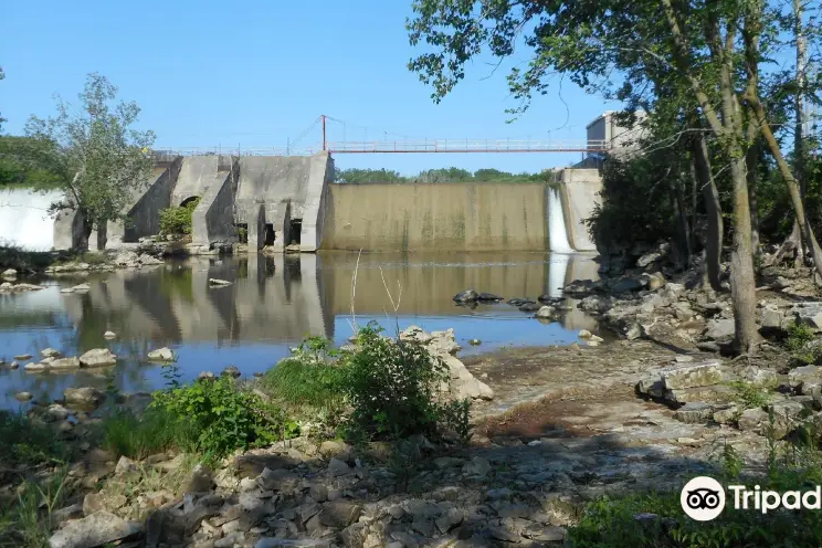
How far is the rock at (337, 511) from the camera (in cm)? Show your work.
Edge pixels: (319, 512), (360, 512)
Real size ≈ 23.5 cm
Size in pixels = 360 − 319 = 41 px
Focal length ≈ 760 px
Distance = focal length × real size ÷ size in pixels = 760 × 23.5 ÷ 41 = 435.6 cm
